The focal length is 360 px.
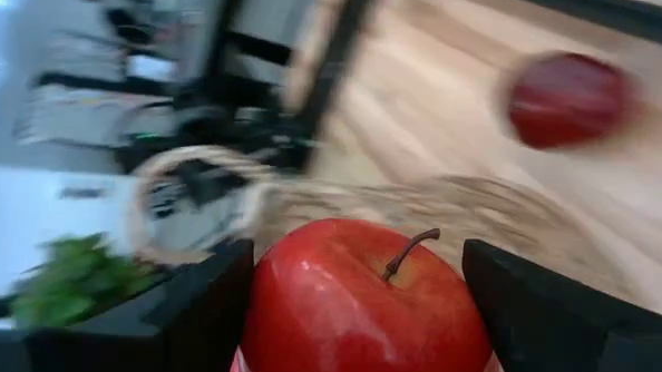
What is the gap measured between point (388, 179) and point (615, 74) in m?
0.285

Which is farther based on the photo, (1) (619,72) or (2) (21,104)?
(2) (21,104)

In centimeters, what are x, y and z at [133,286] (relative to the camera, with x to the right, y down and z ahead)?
(-31.5, 16.1, 56.9)

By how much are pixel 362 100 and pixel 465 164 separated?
21.2 centimetres

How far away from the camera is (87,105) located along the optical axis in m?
3.442

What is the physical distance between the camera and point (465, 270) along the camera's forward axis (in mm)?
107

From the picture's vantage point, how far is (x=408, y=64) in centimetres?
48.9

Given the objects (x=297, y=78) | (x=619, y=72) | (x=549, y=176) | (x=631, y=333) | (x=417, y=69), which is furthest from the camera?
(x=297, y=78)

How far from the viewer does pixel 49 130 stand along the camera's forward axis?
3440 millimetres

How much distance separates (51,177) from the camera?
3.606 meters

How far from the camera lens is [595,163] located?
0.309 metres

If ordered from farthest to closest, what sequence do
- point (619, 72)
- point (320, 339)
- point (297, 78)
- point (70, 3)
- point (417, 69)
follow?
point (70, 3) > point (297, 78) > point (417, 69) > point (619, 72) > point (320, 339)

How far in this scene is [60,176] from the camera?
3.637m

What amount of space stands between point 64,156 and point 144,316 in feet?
14.523

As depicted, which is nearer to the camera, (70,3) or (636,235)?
(636,235)

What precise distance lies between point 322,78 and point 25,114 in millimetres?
3960

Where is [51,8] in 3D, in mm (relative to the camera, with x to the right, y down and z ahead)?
(-2473, -1576, 3180)

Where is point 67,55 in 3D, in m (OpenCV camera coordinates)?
(-2.443, -1.214, 3.322)

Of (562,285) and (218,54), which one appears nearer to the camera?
(562,285)

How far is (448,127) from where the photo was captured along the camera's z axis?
429mm

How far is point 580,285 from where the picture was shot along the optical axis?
0.075 meters

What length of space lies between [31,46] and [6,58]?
240mm

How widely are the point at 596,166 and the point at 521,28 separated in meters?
0.157
